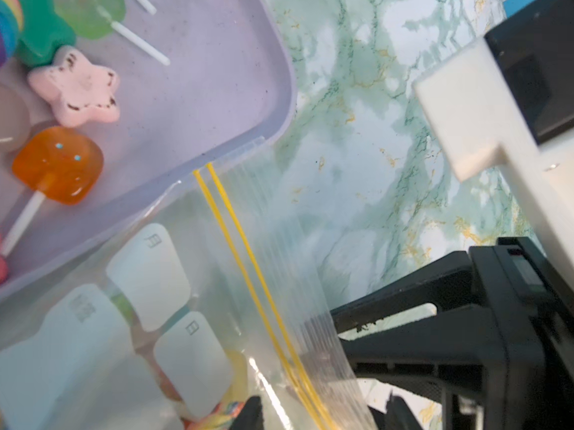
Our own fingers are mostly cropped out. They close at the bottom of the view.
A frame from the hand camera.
- How far is the lilac plastic tray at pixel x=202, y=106 displaced vertically from the end effector's aim, in the end effector frame? Tell me briefly.
- Estimate: 2.6 in up.
- The lilac plastic tray is how far from the camera? Answer in a sentence.
- I'd estimate 5.7 in.
- In the photo, does the lilac plastic tray appear to the left of the hand?
- Yes
